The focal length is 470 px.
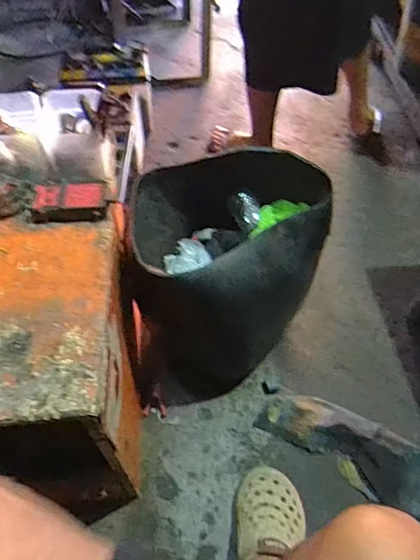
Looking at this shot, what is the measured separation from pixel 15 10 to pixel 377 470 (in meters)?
2.010

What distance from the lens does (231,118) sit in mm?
1550

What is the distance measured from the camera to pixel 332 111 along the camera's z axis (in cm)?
161.8

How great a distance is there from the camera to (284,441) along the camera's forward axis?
978 millimetres

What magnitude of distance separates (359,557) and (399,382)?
2.518 ft

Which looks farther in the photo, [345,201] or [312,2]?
[345,201]

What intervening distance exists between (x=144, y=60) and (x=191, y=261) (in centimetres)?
82.4

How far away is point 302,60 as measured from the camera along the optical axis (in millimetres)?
1097

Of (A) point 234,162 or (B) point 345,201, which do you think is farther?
(B) point 345,201

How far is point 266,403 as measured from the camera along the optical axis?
1.028 metres

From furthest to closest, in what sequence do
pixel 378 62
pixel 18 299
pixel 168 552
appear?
pixel 378 62 > pixel 168 552 > pixel 18 299

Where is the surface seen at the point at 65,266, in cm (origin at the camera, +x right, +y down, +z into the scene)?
(-19.4, -1.9, 64.2)

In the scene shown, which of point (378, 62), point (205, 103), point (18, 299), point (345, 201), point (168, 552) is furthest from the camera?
point (378, 62)

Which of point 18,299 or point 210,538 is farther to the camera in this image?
point 210,538

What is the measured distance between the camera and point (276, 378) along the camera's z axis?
1.035m

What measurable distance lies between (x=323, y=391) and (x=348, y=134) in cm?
91.3

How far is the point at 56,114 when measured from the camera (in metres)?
0.713

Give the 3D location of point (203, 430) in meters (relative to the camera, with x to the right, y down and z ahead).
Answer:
(-0.013, 0.314, 0.994)

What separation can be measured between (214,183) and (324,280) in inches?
14.13

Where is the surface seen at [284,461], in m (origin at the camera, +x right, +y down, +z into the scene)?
(0.151, 0.368, 0.966)

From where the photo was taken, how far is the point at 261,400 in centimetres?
103.3

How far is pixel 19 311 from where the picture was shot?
603mm

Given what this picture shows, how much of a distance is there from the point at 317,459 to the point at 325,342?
0.867 feet
